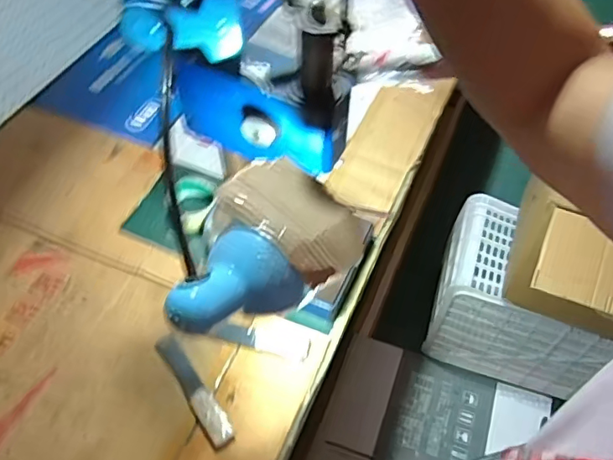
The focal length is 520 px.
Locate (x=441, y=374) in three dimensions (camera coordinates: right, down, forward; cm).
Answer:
(39.1, 41.8, 145.0)

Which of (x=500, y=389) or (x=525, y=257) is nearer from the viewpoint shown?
(x=525, y=257)

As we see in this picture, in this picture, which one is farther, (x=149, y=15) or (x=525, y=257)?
(x=525, y=257)

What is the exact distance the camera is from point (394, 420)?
140.0 cm

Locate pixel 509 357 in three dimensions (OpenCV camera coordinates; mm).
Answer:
(538, 337, 1309)

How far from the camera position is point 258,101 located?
0.581m

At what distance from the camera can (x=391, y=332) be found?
1557 millimetres

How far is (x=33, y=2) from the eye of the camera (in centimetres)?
92.3

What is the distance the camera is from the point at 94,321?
2.723 ft

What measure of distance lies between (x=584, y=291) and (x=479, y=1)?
0.623m

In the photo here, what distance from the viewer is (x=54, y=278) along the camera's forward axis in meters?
0.866

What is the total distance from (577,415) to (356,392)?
125.7 centimetres

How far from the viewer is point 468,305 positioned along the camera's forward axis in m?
1.219

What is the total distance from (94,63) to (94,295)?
47.0 centimetres

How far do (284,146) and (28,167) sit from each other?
0.583 metres

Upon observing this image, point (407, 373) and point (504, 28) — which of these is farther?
point (407, 373)

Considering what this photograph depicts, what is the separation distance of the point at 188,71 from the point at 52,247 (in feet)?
1.474

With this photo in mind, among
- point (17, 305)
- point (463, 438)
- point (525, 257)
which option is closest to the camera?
point (17, 305)

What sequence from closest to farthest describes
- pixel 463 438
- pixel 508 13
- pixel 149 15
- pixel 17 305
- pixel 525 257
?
pixel 508 13
pixel 149 15
pixel 17 305
pixel 525 257
pixel 463 438

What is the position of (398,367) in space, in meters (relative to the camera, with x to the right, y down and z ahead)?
(0.268, 0.396, 1.466)

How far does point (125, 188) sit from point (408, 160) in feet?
1.684

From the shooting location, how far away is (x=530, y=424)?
134.4cm

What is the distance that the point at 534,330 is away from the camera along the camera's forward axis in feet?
3.833
